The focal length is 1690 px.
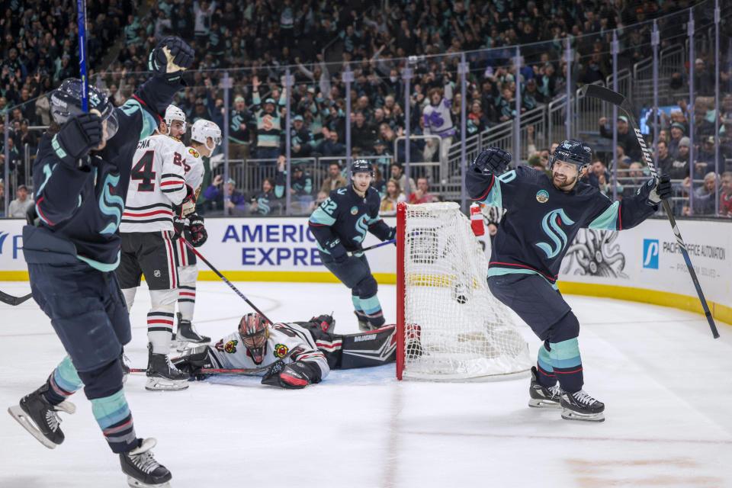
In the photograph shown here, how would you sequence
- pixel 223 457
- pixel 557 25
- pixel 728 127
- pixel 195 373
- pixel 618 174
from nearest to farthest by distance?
pixel 223 457
pixel 195 373
pixel 728 127
pixel 618 174
pixel 557 25

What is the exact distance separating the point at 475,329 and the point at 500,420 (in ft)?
7.06

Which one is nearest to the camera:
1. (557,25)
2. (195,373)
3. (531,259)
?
(531,259)

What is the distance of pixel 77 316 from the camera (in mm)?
5023

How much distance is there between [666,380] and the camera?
29.2 ft

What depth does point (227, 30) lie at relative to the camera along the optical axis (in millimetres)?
26750

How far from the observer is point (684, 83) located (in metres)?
15.0

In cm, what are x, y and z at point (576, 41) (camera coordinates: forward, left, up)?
(1761, -219, 211)

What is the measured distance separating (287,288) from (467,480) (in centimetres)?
1261

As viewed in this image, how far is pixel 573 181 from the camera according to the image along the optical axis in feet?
24.0

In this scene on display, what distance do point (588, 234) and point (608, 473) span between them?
11.0 metres

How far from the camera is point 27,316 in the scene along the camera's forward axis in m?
13.5

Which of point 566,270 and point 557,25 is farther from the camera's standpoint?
point 557,25

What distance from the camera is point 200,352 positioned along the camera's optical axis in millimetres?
8766

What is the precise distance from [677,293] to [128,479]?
9634 millimetres

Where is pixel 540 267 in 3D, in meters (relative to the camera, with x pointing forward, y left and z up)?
(7.40, -0.77, -0.10)

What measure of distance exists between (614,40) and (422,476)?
11.8 meters

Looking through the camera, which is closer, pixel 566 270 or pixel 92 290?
pixel 92 290

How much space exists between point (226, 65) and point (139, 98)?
68.2 feet

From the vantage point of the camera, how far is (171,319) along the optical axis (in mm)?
8570

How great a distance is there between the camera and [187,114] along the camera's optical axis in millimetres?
19766

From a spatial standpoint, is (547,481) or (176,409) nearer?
(547,481)

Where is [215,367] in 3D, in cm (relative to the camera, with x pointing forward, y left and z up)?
(877, 78, -64)
